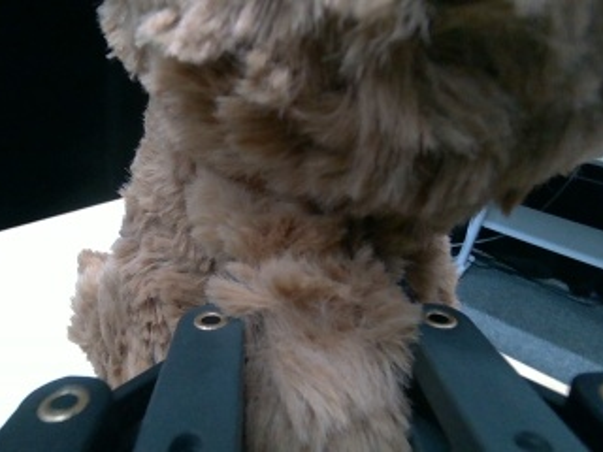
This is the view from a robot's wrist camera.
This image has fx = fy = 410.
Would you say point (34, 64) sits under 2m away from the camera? Yes.
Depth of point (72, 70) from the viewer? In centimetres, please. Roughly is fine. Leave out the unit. 111
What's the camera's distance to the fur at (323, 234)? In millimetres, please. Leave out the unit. 77
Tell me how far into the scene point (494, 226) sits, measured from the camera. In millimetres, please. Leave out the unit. 1887
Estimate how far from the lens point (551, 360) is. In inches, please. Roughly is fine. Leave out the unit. 61
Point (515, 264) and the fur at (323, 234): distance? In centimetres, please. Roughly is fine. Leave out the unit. 226
